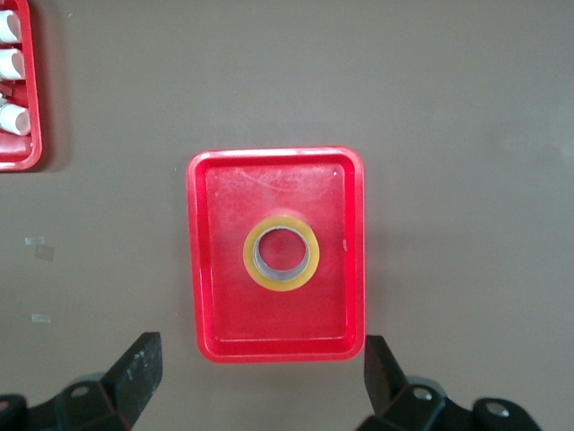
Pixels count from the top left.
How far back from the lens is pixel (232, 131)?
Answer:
Looks like 0.540 m.
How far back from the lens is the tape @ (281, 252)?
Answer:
Looks like 0.559 m.
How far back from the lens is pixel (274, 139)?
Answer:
Looks like 0.539 m.
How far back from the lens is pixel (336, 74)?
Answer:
Looks like 0.527 m.
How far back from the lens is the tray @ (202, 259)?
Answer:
Looks like 0.542 m.
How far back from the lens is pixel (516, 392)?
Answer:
Looks like 0.575 m.
